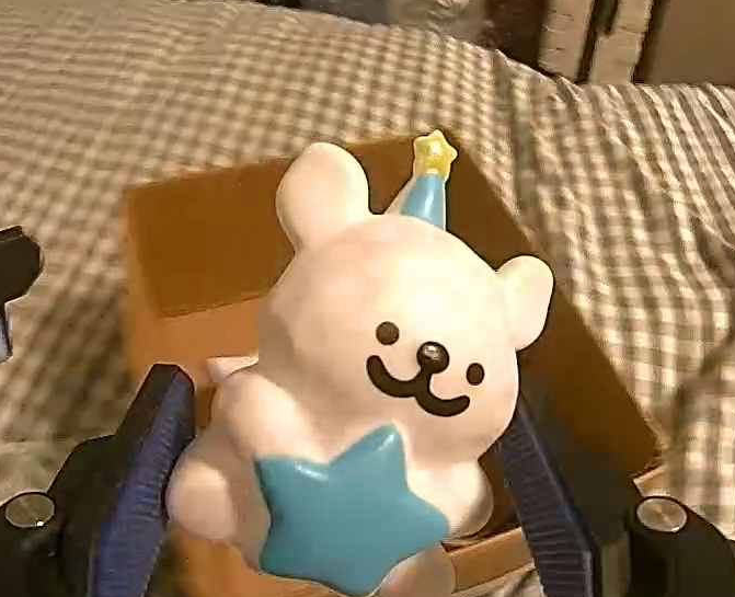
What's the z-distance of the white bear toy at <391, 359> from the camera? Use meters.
0.09 meters

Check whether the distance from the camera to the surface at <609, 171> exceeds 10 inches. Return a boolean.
True

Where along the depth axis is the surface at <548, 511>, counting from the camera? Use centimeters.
8 centimeters

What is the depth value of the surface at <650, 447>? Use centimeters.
25 centimeters

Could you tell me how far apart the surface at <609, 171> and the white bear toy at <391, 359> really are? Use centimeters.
45 centimeters

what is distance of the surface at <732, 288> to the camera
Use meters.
0.39 meters

